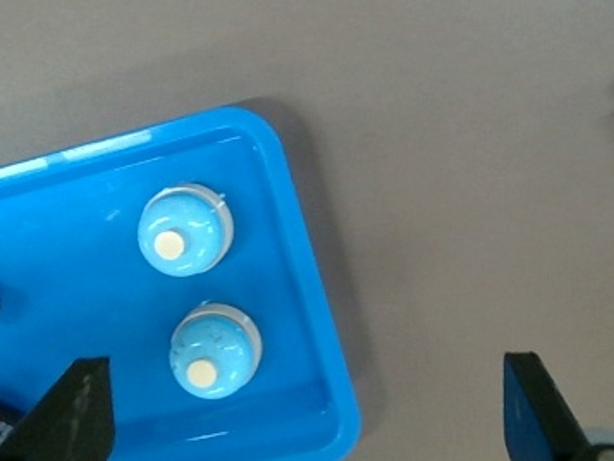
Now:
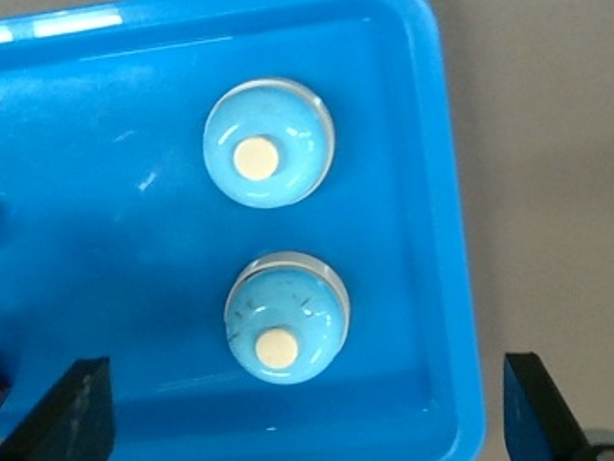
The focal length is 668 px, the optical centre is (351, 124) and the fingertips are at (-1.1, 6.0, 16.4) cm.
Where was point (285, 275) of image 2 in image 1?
[206, 321]
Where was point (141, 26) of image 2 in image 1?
[92, 160]
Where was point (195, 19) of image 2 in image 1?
[125, 152]
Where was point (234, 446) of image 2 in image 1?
[187, 449]
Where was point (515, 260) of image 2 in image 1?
[372, 295]
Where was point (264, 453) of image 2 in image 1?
[205, 452]
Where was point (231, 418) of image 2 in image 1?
[180, 429]
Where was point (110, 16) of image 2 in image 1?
[71, 156]
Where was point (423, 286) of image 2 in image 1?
[307, 319]
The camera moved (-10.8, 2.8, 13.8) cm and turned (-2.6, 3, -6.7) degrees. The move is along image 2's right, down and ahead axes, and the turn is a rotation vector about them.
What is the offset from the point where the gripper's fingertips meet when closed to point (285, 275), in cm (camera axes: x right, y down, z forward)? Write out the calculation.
In image 1: (206, 321)
Lens distortion: small
Corrected for the turn = (206, 321) rotated by (2.6, -3, 6.7) degrees = (151, 271)
Parallax in x = 151 - 285 = -134 px
Pixels from centre = 151 - 351 = -200 px
Depth = (focal length * move right - pixels from centre * move ahead) / parallax = (668 * (-10.8) - (-200) * 13.8) / (-134) = (-7214.4 - (-2760)) / (-134) = -4454.4 / (-134) = 33.2 cm
Right of the camera = (x - centre x) * depth / focal length = (285 - 351) * 33.2 / 668 = -3.3 cm
Down from the camera = (y - centre y) * depth / focal length = (275 - 124) * 33.2 / 668 = 7.5 cm
Offset = (right, down, depth) - fingertips = (-3.3, 7.5, 33.2) - (-1.1, 6.0, 16.4) = (-2.2, 1.5, 16.8) cm
Between the fingers? no
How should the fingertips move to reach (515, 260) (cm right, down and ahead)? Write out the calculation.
In image 1: (372, 295)
Lens distortion: small
Corrected for the turn = (372, 295) rotated by (2.6, -3, 6.7) degrees = (319, 262)
Parallax in x = 319 - 515 = -196 px
Pixels from centre = 319 - 351 = -32 px
Depth = (focal length * move right - pixels from centre * move ahead) / parallax = (668 * (-10.8) - (-32) * 13.8) / (-196) = (-7214.4 - (-441.6)) / (-196) = -6772.8 / (-196) = 34.6 cm
Right of the camera = (x - centre x) * depth / focal length = (515 - 351) * 34.6 / 668 = 8.5 cm
Down from the camera = (y - centre y) * depth / focal length = (260 - 124) * 34.6 / 668 = 7.0 cm
Offset = (right, down, depth) - fingertips = (8.5, 7.0, 34.6) - (-1.1, 6.0, 16.4) = (9.6, 1.0, 18.2) cm
Between the fingers? no
